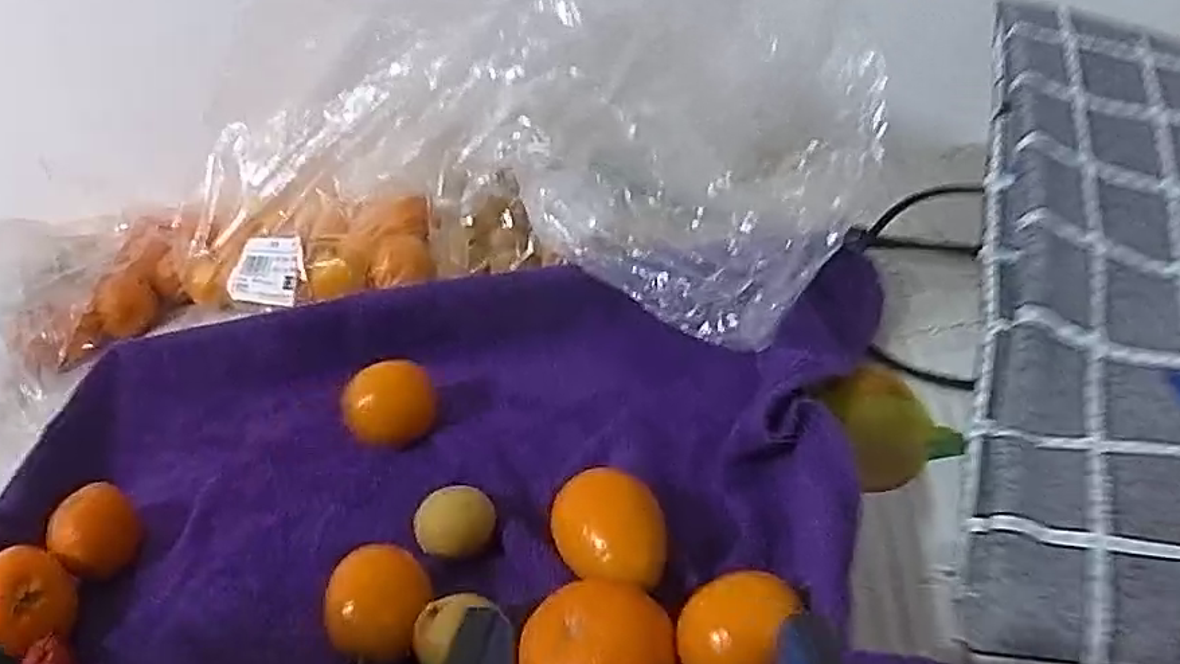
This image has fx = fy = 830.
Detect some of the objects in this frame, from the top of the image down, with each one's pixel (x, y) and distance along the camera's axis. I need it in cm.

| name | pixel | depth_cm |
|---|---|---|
| orange fruit | [397, 258] | 40.4 |
| orange fruit | [328, 276] | 39.7 |
| orange fruit | [127, 304] | 43.8 |
| orange fruit | [390, 403] | 30.5 |
| orange fruit | [606, 523] | 22.8 |
| orange fruit | [94, 531] | 26.6 |
| orange fruit | [375, 597] | 22.1 |

